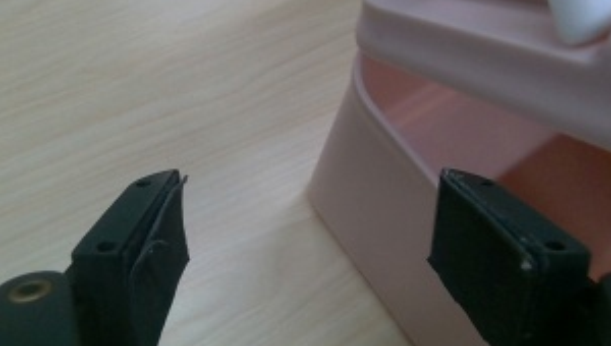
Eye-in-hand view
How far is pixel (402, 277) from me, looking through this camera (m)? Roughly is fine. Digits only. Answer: 0.22
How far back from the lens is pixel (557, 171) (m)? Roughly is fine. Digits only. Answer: 0.31
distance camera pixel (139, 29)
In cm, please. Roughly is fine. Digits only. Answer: 30
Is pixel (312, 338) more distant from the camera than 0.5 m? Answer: no
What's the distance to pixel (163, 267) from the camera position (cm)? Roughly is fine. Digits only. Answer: 8
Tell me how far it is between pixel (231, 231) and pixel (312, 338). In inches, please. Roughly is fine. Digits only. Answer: 3
